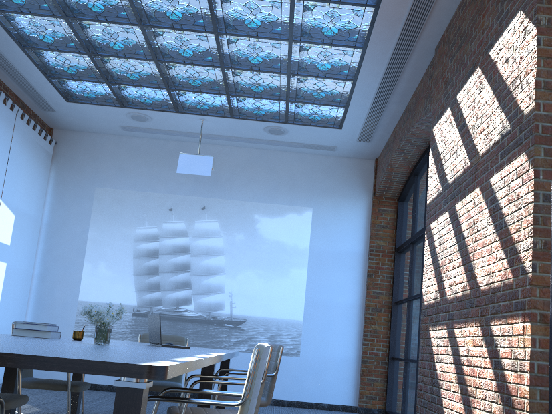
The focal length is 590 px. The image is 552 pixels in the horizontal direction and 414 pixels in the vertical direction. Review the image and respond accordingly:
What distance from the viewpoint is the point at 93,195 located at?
9.51 metres

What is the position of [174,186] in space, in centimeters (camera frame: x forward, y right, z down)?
(955, -162, -32)

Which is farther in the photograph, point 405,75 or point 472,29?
point 405,75

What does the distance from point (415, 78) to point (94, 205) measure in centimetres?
541

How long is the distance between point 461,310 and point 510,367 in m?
1.02

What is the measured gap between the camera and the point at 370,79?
6.86 metres

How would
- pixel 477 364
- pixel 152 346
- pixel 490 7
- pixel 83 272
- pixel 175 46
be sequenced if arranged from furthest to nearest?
pixel 83 272 → pixel 175 46 → pixel 152 346 → pixel 490 7 → pixel 477 364

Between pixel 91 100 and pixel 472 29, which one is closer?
pixel 472 29

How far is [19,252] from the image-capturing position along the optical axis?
8.67 metres

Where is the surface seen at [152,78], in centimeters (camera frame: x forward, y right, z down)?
(751, -152, -159)

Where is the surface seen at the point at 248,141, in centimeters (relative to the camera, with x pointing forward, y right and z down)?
(935, -43, -102)

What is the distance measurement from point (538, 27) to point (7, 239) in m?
7.25

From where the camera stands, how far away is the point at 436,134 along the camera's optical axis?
18.3 feet

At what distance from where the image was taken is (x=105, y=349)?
130 inches

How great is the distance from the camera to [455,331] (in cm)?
434

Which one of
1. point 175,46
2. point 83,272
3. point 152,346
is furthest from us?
point 83,272

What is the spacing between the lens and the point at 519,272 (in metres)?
3.27

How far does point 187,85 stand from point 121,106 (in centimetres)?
139

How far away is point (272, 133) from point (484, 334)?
224 inches

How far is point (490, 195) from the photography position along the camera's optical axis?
3891 millimetres

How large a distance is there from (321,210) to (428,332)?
451 cm

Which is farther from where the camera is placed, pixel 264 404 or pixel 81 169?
pixel 81 169

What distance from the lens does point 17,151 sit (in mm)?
8400
